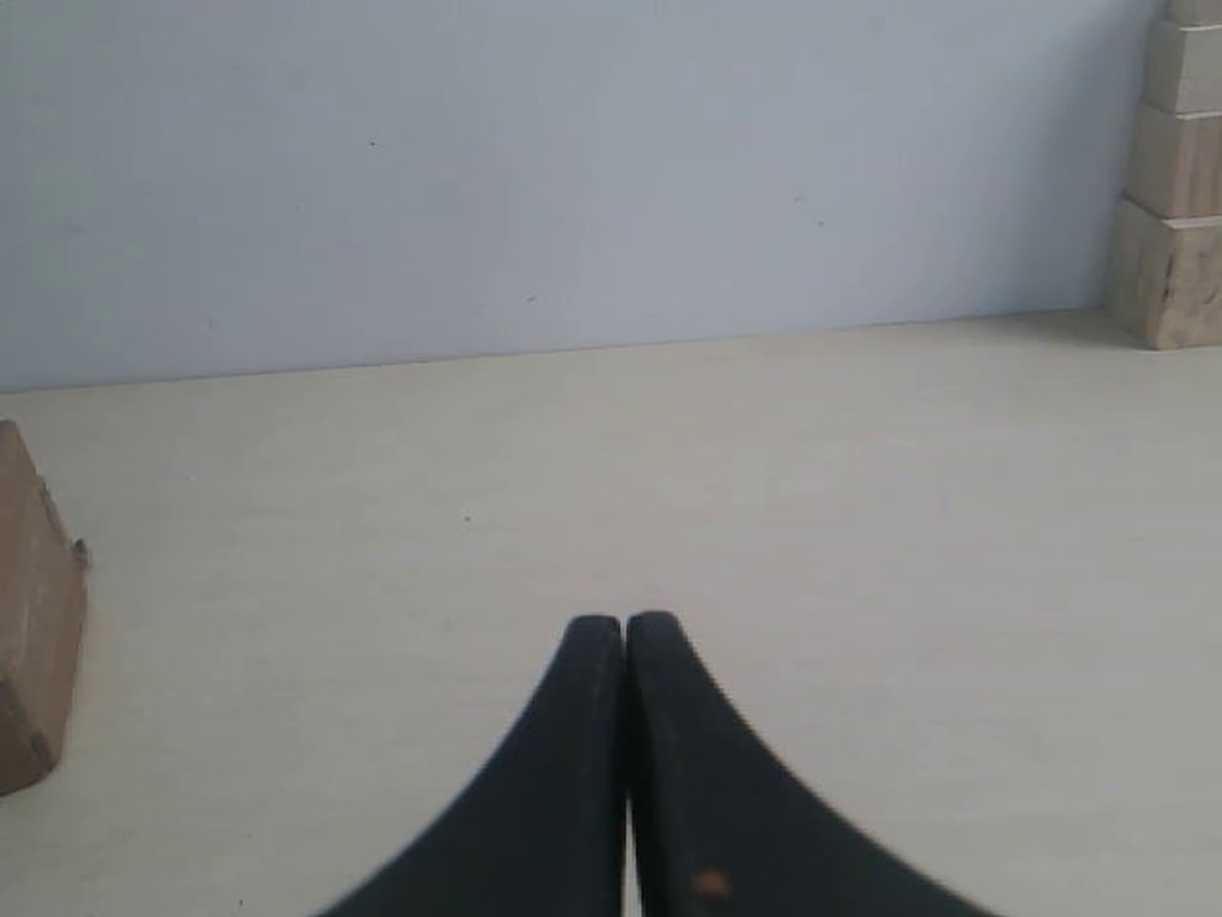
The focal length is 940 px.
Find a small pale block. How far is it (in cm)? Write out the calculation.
Pixel: (1165, 276)
Edges: (1164, 220), (1164, 348)
Size in the image = 348 − 220 = 128 px
Actual size ≈ 8.1 cm
Depth = focal length × actual size ÷ size in the image = 940 × 8.1 ÷ 128 = 59.5 cm
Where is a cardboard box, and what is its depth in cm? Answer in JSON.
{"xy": [44, 564], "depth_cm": 43.0}
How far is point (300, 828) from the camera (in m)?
0.348
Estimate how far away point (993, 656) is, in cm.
38.7
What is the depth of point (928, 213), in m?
0.636
